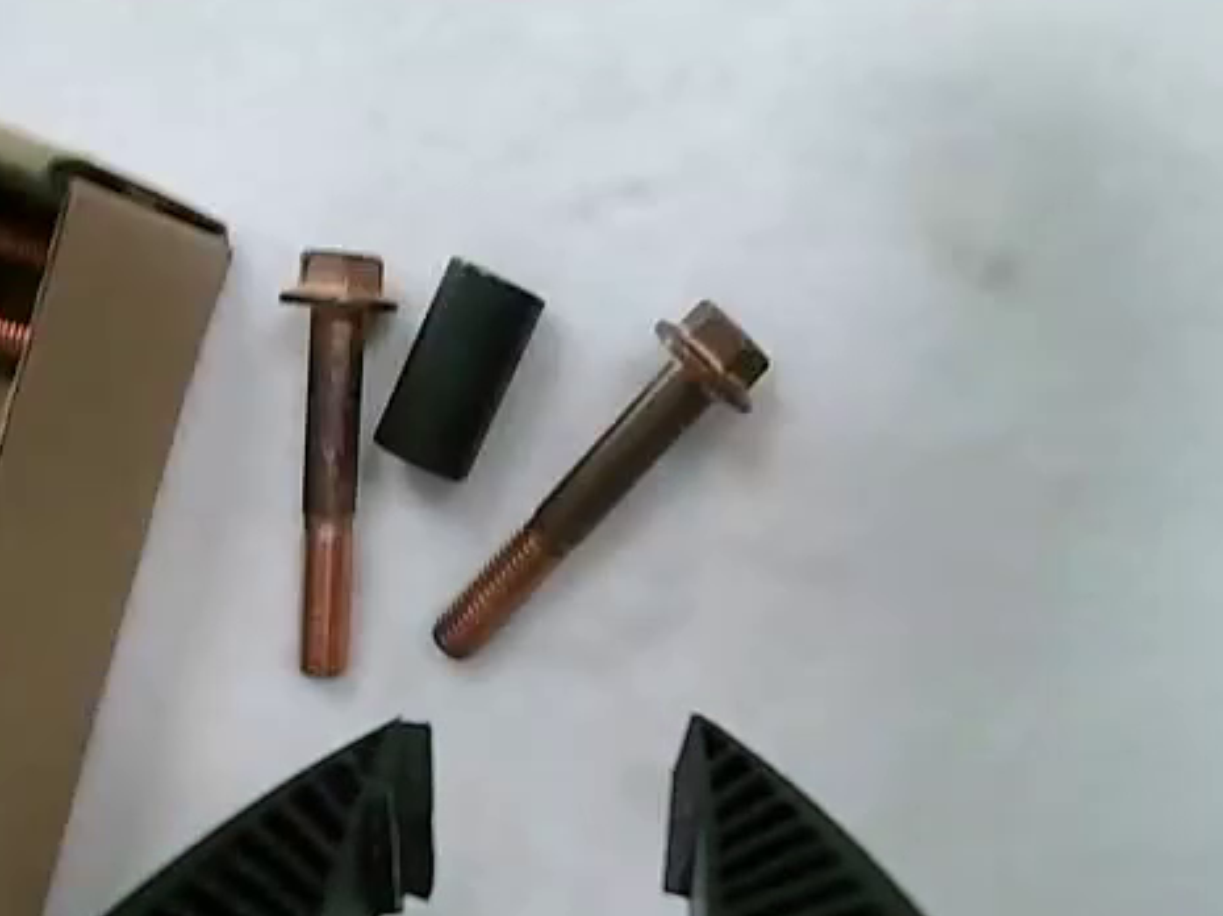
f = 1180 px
- From the camera, how far is the cardboard box near [46, 622]?
- Around 8.6 inches.
- Whats the length of the loose black sleeve near [458, 367]
- around 1.4 inches
- For a 2 inches opening, is the loose black sleeve near [458, 367] narrow enough? (Y/N)
- Y
